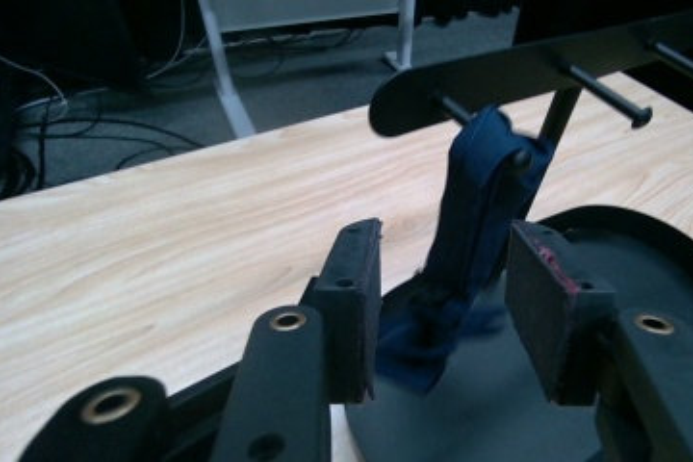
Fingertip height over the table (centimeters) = 17.4
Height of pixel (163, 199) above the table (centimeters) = 0.0
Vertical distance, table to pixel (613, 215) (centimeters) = 2.5
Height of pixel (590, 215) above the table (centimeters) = 2.3
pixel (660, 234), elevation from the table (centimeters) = 2.3
